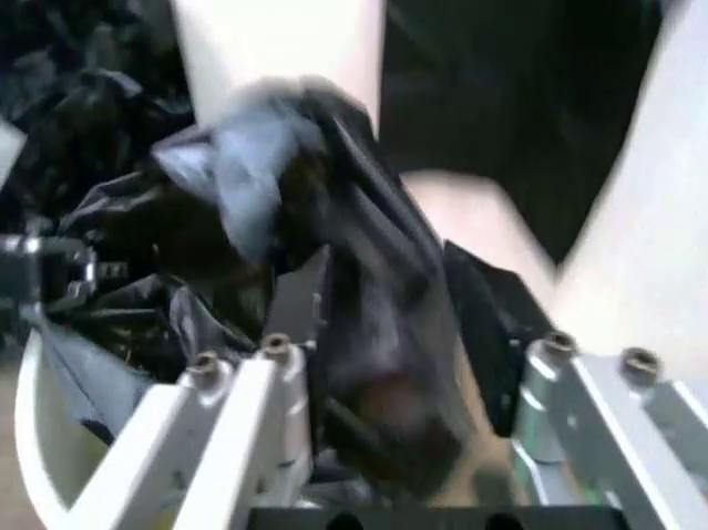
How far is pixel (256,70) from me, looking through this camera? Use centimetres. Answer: About 62.3 centimetres
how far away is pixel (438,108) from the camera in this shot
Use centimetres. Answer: About 44.4 centimetres
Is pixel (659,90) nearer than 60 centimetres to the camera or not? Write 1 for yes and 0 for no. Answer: 1
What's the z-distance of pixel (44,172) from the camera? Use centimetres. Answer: About 59.9 centimetres
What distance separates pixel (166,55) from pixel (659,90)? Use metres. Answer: About 0.751 metres
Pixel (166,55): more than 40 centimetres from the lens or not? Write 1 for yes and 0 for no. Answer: 1
